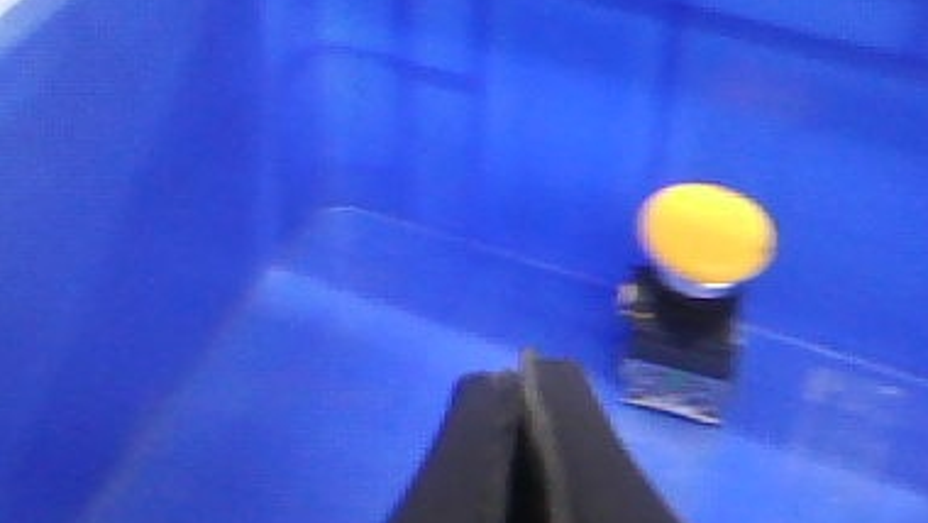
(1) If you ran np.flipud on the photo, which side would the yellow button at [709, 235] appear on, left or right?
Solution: right
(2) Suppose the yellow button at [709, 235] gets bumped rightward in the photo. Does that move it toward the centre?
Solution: no
